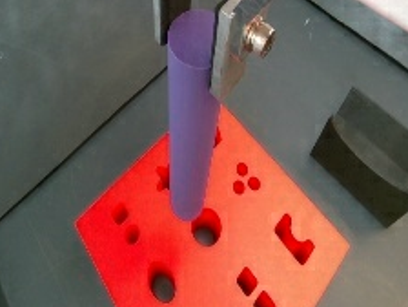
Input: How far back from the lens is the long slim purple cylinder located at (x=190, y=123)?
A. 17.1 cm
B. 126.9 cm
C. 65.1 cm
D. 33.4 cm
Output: A
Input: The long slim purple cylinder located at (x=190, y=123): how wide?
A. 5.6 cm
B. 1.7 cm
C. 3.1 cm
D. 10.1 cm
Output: C
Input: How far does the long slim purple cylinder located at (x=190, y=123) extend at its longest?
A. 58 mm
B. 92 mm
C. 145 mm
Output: C
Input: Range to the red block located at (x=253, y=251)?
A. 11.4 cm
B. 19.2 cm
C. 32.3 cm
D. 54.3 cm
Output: C
